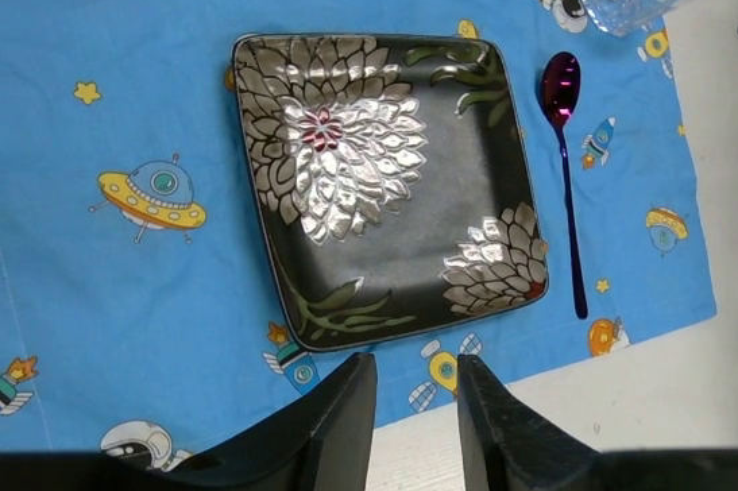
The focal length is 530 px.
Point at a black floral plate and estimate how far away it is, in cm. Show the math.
Location: (386, 159)
Opposite edges: (359, 35), (424, 330)
Apparent span = sqrt((424 - 359)^2 + (330 - 35)^2) = 302 px
True span: about 19.5 cm
Distance from the camera = focal length * true span / apparent span = 530 * 19.5 / 302 = 34.2 cm
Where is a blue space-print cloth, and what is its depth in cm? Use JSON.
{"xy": [143, 337], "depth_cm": 29.4}
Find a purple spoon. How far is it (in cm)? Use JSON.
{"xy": [560, 81], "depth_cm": 40.6}
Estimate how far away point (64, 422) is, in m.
0.28
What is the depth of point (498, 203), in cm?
38.4
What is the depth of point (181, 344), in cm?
30.2
